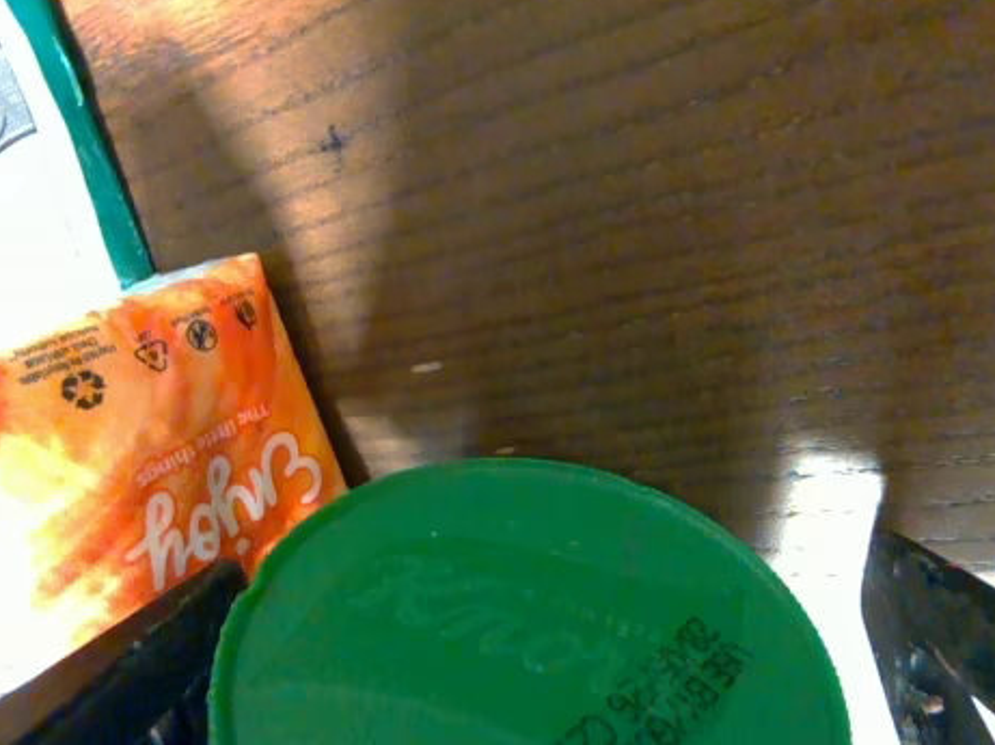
Prompt: Imagine showing someone this image flipped left-to-right; which object would they see farther left, the barcoded Kimberly-Clark packet near (100,456) or the green lid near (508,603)?
Response: the green lid

Prompt: If you're looking at the barcoded Kimberly-Clark packet near (100,456) in the image and want to look at the green lid next, which way do you shift your gaze, left or right?
Response: right

Prompt: For a loop over y counting down from height-1 in top-left-origin pixel coordinates, which is reached first, the barcoded Kimberly-Clark packet near (100,456) or the green lid?
Response: the green lid

Prompt: A horizontal line sweeps down the photo from the top edge. Which of the green lid or the barcoded Kimberly-Clark packet near (100,456) does it touch first?
Response: the barcoded Kimberly-Clark packet

